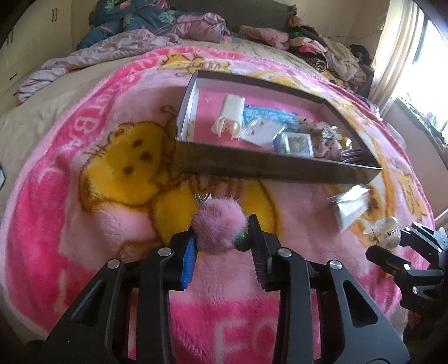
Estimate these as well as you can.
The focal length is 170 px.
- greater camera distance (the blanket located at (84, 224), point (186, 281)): The blanket located at (84, 224).
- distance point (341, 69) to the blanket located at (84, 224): 79 inches.
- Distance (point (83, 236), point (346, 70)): 80 inches.
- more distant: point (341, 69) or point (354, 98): Point (341, 69).
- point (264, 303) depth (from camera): 4 inches.
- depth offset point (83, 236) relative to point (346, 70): -40 inches.
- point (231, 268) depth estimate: 5 inches.
